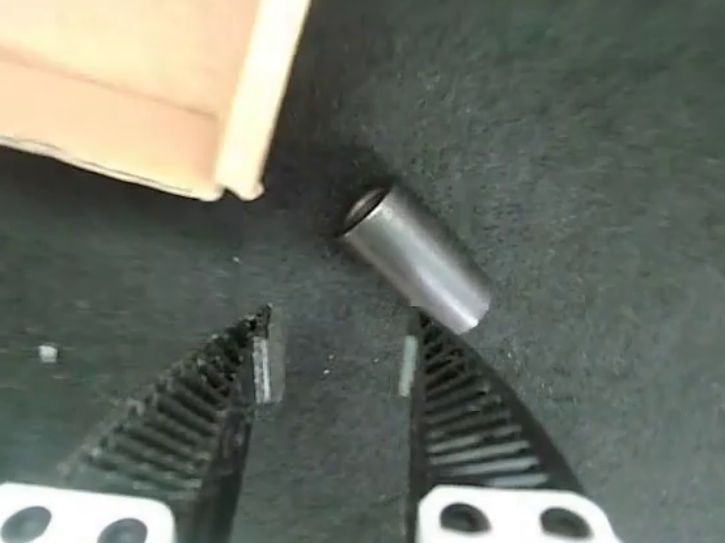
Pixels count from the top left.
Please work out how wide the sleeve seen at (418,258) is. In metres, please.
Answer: 0.018m
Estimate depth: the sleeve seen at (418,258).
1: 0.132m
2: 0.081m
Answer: 1
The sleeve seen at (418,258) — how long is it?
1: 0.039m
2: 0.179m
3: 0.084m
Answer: 1
